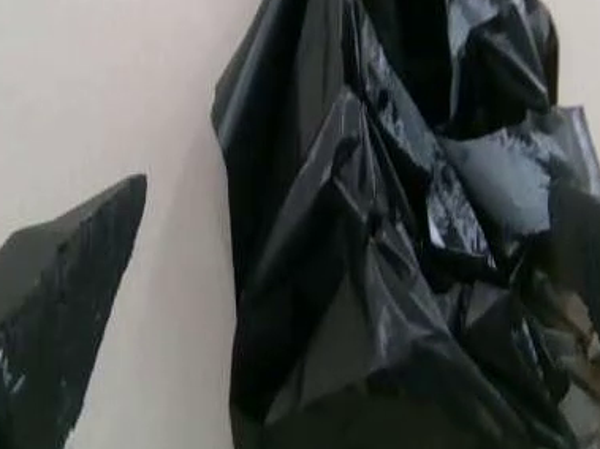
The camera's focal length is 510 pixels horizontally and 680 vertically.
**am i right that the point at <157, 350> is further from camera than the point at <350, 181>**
yes

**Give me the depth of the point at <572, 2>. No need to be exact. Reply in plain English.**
Approximately 53 centimeters.

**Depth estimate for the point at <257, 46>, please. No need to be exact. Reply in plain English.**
Roughly 34 centimeters.

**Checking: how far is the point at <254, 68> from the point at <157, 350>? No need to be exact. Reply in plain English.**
Around 19 centimeters.

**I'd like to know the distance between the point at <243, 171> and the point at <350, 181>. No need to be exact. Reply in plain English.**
roughly 8 centimeters

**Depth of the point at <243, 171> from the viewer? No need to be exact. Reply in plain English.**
34 centimeters from the camera.

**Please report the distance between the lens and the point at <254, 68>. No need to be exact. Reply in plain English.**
Close to 34 centimeters.

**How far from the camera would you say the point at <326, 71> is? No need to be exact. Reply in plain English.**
33 centimeters from the camera.

